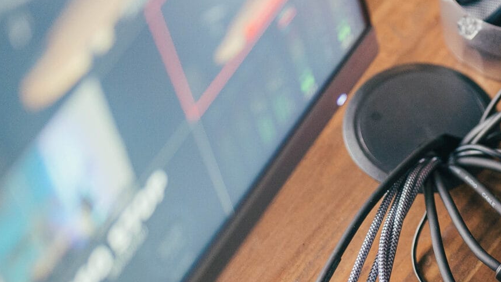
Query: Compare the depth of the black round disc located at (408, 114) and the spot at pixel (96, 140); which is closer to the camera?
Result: The spot at pixel (96, 140).
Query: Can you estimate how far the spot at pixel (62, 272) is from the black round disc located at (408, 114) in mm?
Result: Approx. 283 mm.
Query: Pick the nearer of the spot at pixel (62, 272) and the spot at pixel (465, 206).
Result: The spot at pixel (62, 272).
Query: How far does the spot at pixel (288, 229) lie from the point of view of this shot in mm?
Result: Approx. 732 mm.
